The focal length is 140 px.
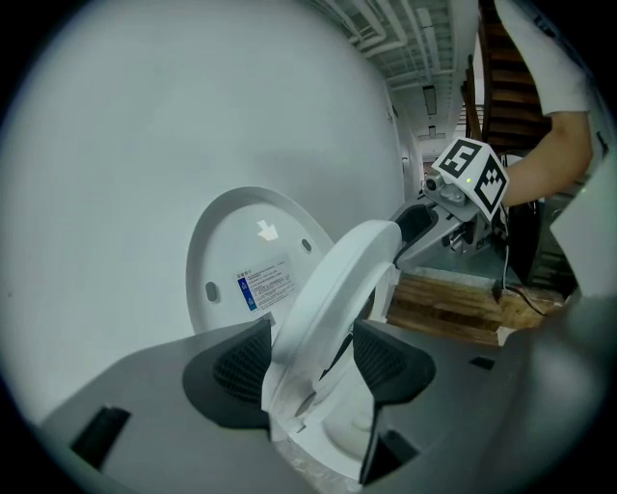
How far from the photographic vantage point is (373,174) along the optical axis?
0.927 meters

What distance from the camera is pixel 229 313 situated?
279 millimetres

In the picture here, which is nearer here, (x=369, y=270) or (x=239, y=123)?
(x=369, y=270)

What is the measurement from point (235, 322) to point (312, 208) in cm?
44.4

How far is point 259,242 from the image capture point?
34.3 cm

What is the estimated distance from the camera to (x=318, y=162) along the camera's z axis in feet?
1.760

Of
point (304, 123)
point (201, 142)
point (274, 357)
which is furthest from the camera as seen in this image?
point (304, 123)

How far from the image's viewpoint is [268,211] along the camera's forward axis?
1.191 feet

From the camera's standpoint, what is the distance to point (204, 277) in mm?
251

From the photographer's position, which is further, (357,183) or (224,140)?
(357,183)

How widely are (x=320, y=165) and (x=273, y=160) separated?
0.730 feet

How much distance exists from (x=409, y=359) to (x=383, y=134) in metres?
1.642

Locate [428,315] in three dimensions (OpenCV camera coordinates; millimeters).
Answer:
(818, 472, 802)

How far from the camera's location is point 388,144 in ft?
3.865

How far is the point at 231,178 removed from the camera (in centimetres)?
32.5

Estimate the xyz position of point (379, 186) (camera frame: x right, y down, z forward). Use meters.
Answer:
(0.526, -0.478, 1.019)

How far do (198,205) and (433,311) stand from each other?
1307 millimetres

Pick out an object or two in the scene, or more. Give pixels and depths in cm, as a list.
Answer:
- seat [336,281]: 8.4 cm
